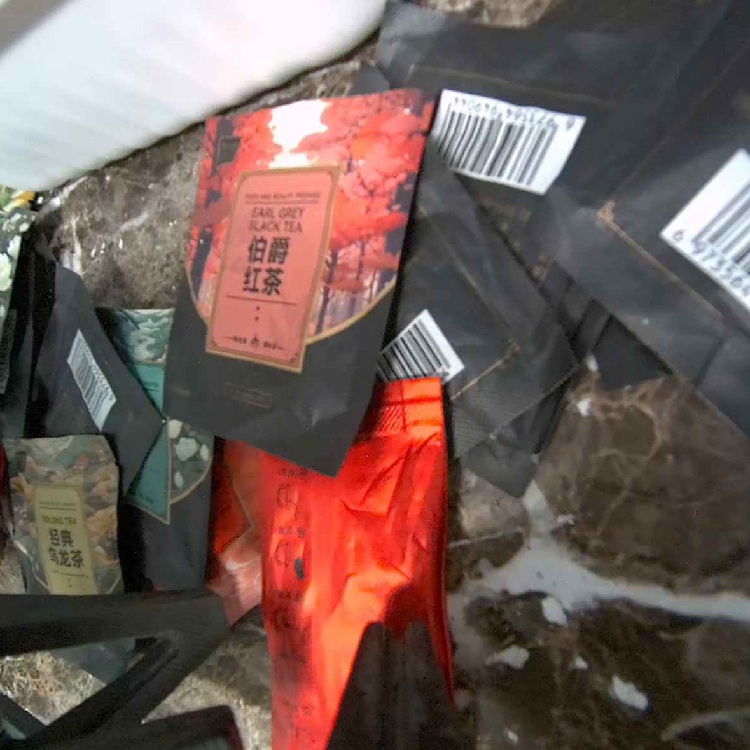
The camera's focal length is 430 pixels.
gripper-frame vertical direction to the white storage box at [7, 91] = up
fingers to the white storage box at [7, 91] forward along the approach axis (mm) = 73
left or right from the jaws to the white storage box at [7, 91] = left
